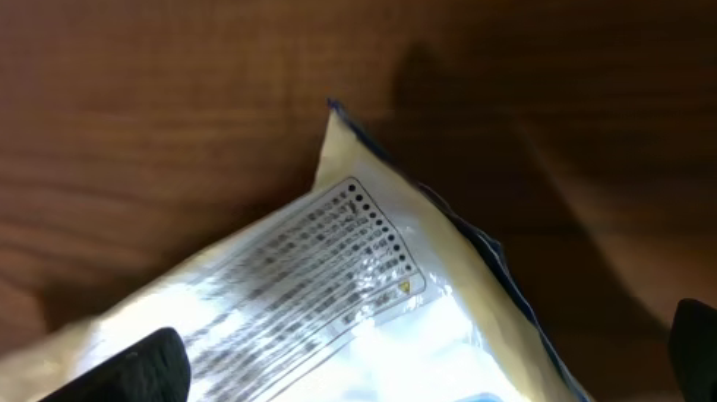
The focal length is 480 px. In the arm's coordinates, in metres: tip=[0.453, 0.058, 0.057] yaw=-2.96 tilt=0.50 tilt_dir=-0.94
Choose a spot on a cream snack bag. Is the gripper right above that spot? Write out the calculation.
Cream snack bag: at (351, 317)
Going straight down, the gripper lands at: (446, 309)
Gap right in the picture ≈ -0.028 m
Gap up in the picture ≈ -0.004 m
Picture right, in the arm's axes = (cos(yaw), sin(yaw)) = (cos(-2.96), sin(-2.96)) = (-0.984, -0.181)
Picture up, in the arm's axes = (-sin(yaw), cos(yaw)) = (0.181, -0.984)
Move = gap right × picture right + gap up × picture up = -0.028 × (-0.984, -0.181) + (-0.004) × (0.181, -0.984) = (0.027, 0.009) m
Goal = tip + move = (0.453, 0.058) + (0.027, 0.009) = (0.480, 0.067) m
Distance to move = √(0.027² + 0.009²) = 0.028 m
Lined up (within 0.02 m)? 0.028 ≥ 0.02, so no
